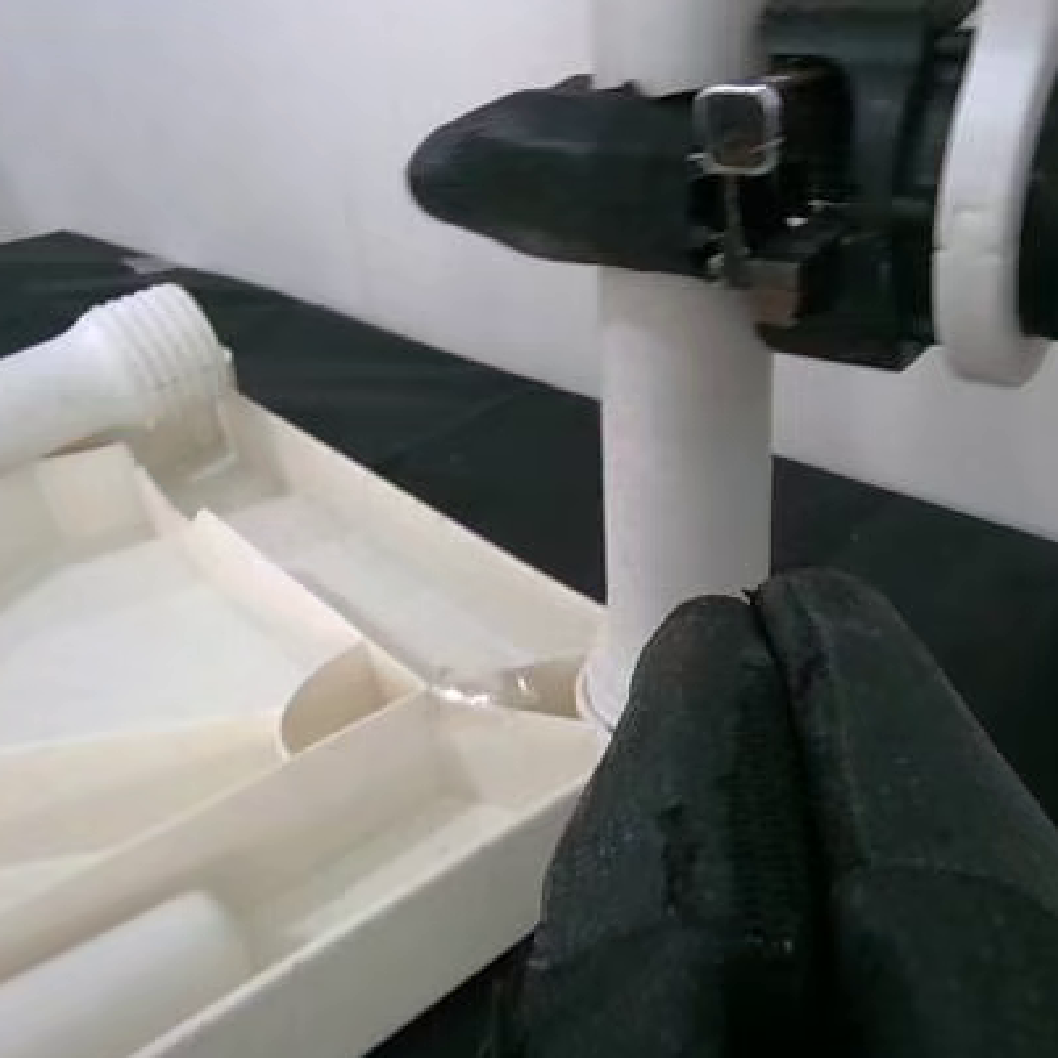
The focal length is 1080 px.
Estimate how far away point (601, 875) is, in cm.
6.4
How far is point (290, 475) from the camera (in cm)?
40.7
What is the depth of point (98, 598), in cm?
36.9
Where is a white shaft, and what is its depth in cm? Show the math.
Pixel: (140, 356)
Opposite edges: (4, 359), (38, 456)
Size in pixels = sqrt((38 - 4)^2 + (456 - 359)^2) = 103 px
True size: about 3.7 cm
Depth = focal length * true size / size in pixels = 1080 * 3.7 / 103 = 38.8 cm
